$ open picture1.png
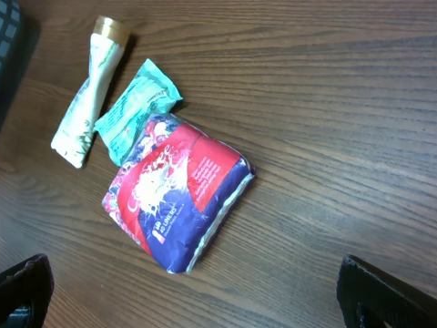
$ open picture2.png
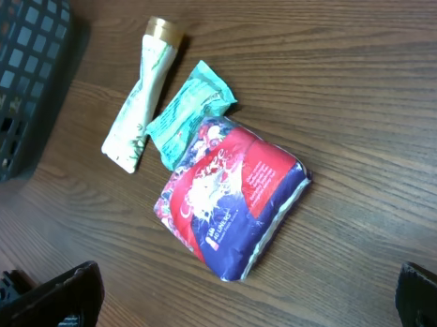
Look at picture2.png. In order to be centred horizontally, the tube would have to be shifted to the right.
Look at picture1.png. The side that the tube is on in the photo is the left.
